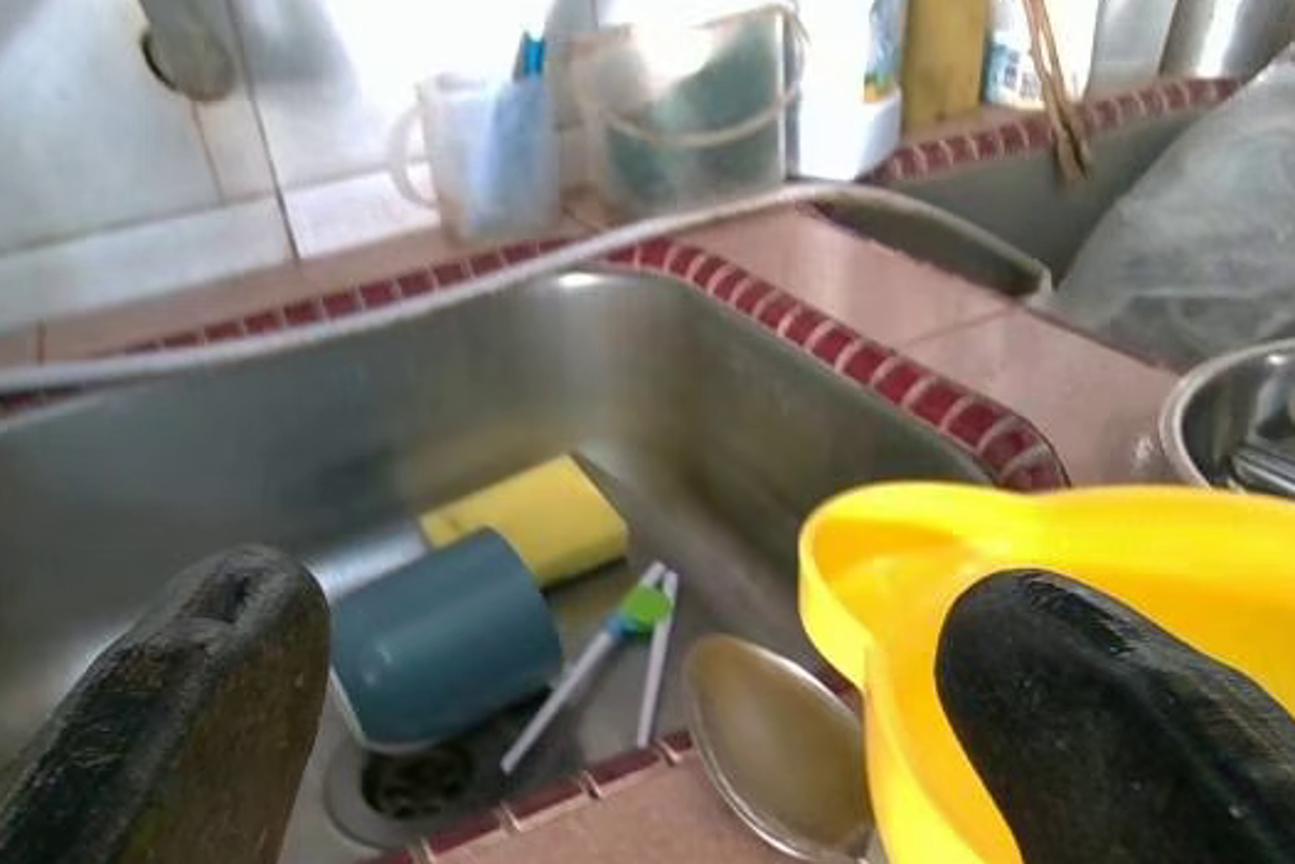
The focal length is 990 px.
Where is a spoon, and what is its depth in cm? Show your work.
Position in the image: (779, 749)
Edge pixels: (764, 649), (789, 854)
Size in pixels = √((789 − 764)² + (854 − 649)²) = 207 px
Physical size ≈ 4.4 cm
Depth = focal length × physical size ÷ size in pixels = 990 × 4.4 ÷ 207 = 21.0 cm
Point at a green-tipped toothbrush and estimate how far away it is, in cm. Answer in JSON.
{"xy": [606, 648], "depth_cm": 48.0}
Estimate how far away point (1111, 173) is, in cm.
63.0
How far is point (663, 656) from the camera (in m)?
0.476
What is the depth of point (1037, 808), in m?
0.086
